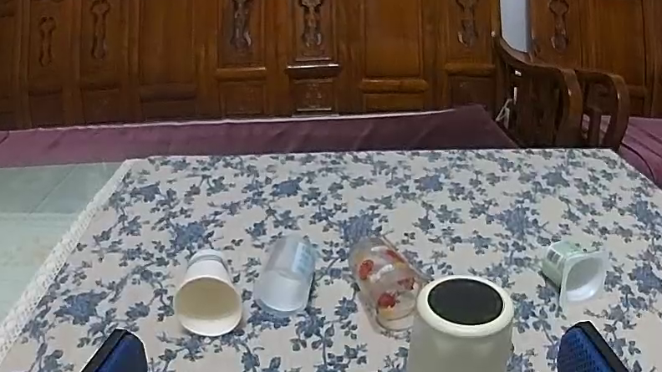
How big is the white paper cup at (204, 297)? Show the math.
True size: about 8.4 cm
Edge pixels: (188, 261), (221, 335)
Size in pixels = sqrt((221 - 188)^2 + (335 - 261)^2) = 81 px
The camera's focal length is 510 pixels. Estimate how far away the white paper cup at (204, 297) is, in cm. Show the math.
Distance = focal length * true size / size in pixels = 510 * 8.4 / 81 = 52.9 cm
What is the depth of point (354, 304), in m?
0.553
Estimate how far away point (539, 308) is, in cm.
53.8
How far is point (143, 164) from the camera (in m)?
0.915
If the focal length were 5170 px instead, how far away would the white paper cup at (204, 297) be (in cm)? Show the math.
Distance = focal length * true size / size in pixels = 5170 * 8.4 / 81 = 536.1 cm
